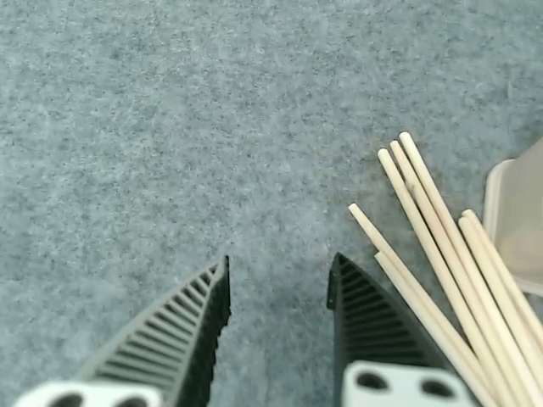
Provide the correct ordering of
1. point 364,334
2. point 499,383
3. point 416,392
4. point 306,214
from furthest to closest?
point 306,214, point 499,383, point 364,334, point 416,392

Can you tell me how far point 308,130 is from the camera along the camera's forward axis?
22.0cm

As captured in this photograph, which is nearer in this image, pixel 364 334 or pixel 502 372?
pixel 364 334

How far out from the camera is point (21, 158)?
0.210 meters

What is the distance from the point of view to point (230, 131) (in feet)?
0.717

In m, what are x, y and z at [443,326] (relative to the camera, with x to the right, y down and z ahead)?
(0.075, 0.052, 0.166)

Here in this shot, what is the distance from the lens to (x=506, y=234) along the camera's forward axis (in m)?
0.185

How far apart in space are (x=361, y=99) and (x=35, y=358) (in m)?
0.215

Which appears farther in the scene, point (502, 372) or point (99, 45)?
point (99, 45)

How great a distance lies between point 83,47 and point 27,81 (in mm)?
39

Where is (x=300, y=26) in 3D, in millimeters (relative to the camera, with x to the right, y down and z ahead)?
(20, -116, 249)

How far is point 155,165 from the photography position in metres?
0.210

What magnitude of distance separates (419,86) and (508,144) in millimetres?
60

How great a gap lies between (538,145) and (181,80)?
0.192 metres

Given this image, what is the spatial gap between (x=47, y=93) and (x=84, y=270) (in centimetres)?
11.2

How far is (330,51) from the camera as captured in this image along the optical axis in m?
0.241

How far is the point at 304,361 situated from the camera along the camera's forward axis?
0.575ft

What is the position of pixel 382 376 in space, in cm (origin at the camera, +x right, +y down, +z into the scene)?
(2.3, 3.5, 7.9)

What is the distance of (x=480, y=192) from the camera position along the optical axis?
207mm

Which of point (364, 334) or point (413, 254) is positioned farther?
point (413, 254)

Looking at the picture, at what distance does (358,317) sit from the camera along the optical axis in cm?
10.4

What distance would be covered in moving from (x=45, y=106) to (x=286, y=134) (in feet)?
0.464

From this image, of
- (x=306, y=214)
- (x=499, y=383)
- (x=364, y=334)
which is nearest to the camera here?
(x=364, y=334)
